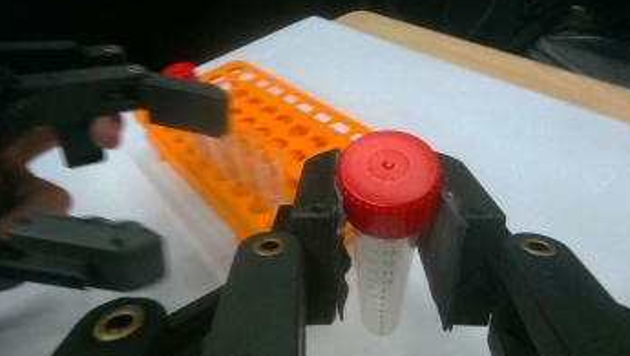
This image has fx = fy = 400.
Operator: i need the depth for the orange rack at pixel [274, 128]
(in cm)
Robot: Its depth is about 33 centimeters.
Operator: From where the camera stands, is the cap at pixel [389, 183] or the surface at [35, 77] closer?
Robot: The nearer one is the cap at pixel [389, 183].
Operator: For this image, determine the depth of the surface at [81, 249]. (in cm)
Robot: I'd estimate 12 centimeters.
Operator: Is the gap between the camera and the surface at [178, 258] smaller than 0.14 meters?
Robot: No.
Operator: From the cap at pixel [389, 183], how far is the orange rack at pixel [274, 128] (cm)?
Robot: My estimate is 27 centimeters.
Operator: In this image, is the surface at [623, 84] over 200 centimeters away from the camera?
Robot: No.
